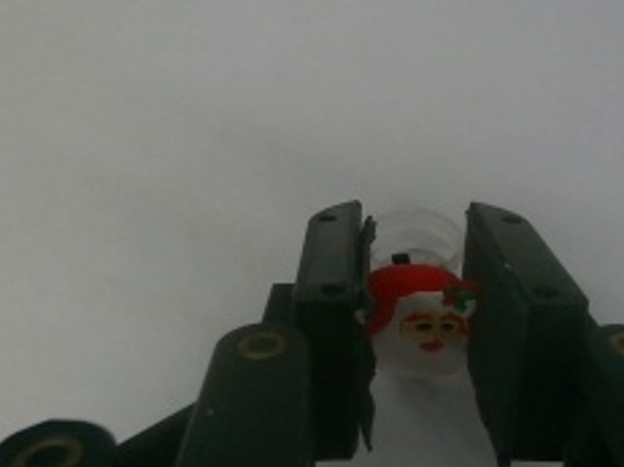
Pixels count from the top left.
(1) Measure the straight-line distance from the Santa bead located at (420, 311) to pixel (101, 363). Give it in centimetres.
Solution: around 7.7 cm
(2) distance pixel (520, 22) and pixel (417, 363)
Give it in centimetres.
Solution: around 11.9 cm
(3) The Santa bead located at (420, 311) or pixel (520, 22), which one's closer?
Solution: the Santa bead located at (420, 311)
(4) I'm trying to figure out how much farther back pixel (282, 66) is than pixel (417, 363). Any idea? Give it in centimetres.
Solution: around 7.3 cm
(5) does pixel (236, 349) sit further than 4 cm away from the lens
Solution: yes
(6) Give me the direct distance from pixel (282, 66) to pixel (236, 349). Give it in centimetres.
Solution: around 11.0 cm
